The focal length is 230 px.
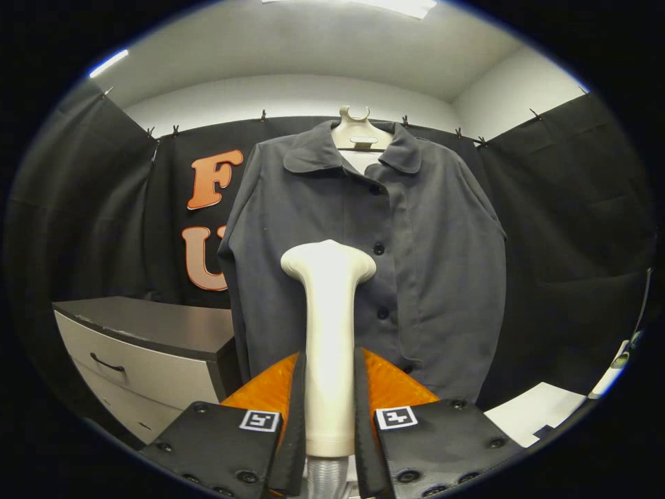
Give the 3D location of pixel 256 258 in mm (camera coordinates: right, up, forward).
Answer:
(-96, -12, 276)

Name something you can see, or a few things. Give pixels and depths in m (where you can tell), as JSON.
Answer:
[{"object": "jacket", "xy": [445, 249], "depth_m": 0.312}, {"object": "pale hanger", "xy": [359, 132]}, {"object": "garment steamer", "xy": [329, 333], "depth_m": 0.131}, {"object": "grey cabinet", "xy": [158, 347], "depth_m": 0.229}, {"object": "white sheet", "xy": [532, 409]}]

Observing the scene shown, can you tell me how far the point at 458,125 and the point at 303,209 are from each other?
264.9 cm

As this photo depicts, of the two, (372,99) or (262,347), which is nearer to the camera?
(262,347)

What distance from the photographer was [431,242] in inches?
12.32

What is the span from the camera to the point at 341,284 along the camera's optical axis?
0.162 meters

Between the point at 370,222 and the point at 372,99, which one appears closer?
the point at 370,222

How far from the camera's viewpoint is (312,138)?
1.145ft

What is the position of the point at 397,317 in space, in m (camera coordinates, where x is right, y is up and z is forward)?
(0.087, -0.103, 0.278)

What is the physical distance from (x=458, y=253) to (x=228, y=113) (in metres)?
2.051

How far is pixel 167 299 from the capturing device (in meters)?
0.824

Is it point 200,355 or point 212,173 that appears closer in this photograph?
point 200,355

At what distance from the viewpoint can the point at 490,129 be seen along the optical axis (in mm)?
1512

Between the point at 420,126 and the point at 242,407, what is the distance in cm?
163.8

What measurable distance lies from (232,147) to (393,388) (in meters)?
1.254

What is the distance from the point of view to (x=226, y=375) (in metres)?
0.240

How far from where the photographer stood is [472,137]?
1381 mm

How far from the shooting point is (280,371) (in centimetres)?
10.7
